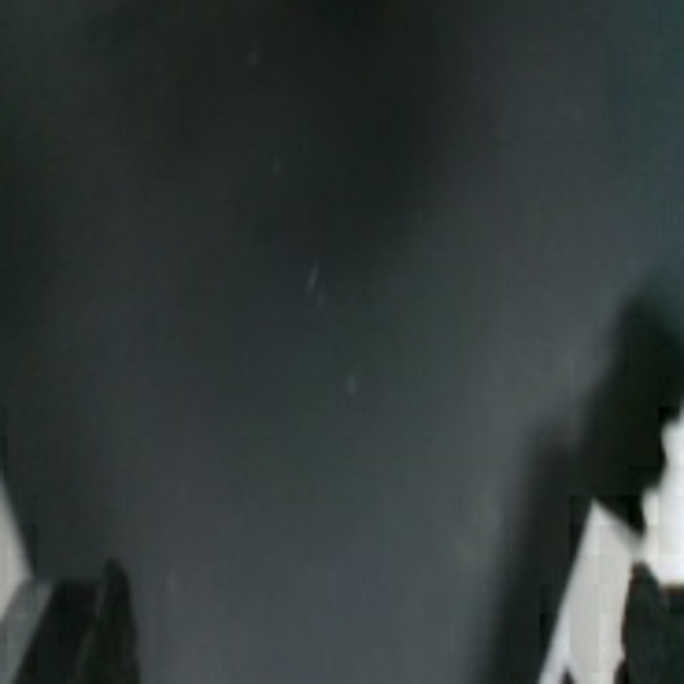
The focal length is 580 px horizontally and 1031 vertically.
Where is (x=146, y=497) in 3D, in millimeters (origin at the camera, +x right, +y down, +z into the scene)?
(-42, 19, 127)

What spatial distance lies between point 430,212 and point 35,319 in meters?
0.083

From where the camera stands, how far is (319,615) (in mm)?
138

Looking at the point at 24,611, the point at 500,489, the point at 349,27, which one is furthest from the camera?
the point at 500,489

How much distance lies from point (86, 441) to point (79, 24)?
48mm

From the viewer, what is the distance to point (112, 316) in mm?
119

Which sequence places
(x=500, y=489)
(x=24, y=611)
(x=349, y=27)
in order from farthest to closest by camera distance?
(x=500, y=489) → (x=349, y=27) → (x=24, y=611)

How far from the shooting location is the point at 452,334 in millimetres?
132

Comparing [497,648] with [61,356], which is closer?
[61,356]

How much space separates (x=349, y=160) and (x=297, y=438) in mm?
36

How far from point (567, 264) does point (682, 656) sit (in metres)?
0.070

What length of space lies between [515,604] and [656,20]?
0.083m

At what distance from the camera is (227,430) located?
127 mm

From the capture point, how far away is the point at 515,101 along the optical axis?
0.414 feet

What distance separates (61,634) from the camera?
72 millimetres

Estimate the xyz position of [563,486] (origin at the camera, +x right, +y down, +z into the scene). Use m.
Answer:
(0.054, 0.020, 0.144)

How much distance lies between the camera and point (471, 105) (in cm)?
12.5

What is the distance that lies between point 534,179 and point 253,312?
64mm

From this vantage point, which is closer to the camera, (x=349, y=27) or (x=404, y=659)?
(x=349, y=27)

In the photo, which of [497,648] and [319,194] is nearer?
[319,194]

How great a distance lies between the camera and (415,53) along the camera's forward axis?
0.396 feet

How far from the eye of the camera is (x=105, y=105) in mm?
113

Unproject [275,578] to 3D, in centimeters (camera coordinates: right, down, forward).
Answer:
(-1.5, 3.0, 13.5)
